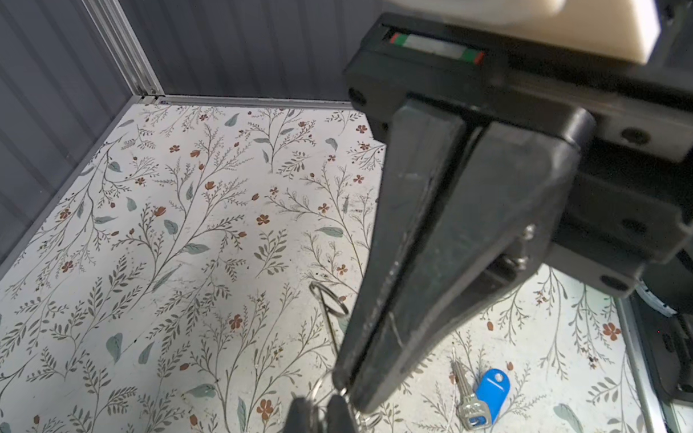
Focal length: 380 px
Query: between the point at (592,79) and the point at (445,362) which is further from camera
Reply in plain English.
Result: It's the point at (445,362).
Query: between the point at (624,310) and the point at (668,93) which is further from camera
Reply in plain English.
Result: It's the point at (624,310).
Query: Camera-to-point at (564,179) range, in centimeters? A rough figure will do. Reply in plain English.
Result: I'd say 9cm.
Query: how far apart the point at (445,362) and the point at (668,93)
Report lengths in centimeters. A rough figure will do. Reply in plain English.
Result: That's roughly 32cm.
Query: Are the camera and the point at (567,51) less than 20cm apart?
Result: Yes.
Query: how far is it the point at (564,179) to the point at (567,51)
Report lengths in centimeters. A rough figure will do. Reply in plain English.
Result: Roughly 3cm in a straight line.
